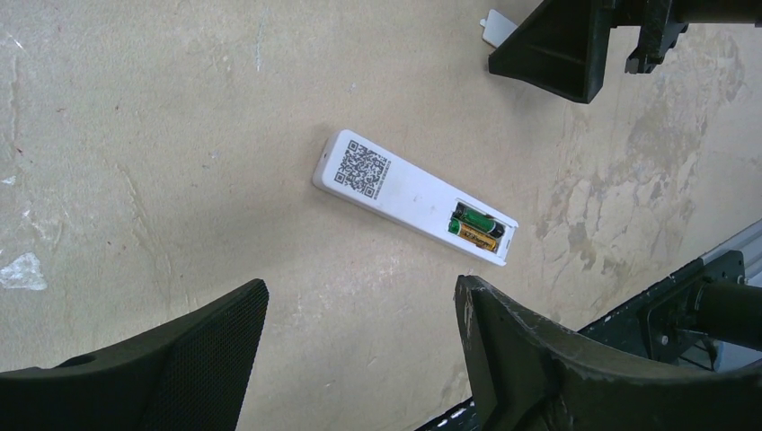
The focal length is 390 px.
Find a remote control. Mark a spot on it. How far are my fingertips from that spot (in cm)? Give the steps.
Where the fingertips would meet: pixel (366, 282), depth ~ 14.8 cm
Remote control: pixel (394, 189), depth ~ 23.0 cm
Ahead = object depth - fingertip depth = 23.0 - 14.8 = 8.2 cm
Right of the fingertips ~ 1.3 cm
Down from the fingertips ~ -4.2 cm
Total distance = sqrt(ahead**2 + right**2 + down**2) = sqrt(8.2**2 + 1.3**2 + (-4.2)**2) = 9.3 cm
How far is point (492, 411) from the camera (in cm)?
10.7
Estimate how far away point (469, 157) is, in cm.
28.2
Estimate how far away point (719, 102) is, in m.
0.440
